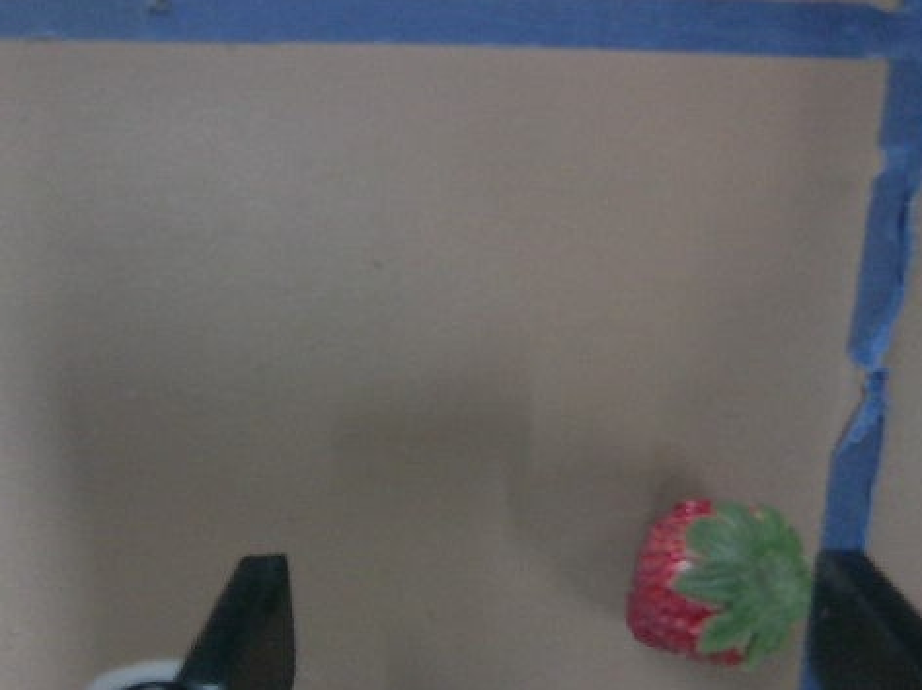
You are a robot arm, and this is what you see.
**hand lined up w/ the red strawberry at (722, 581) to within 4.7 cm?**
yes

